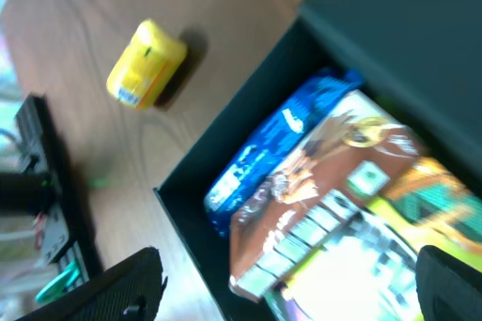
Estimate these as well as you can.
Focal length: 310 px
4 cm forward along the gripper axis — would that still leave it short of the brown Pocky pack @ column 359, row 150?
Yes
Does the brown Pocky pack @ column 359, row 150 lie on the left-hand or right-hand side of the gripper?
Right
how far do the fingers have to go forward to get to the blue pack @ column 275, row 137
16 cm
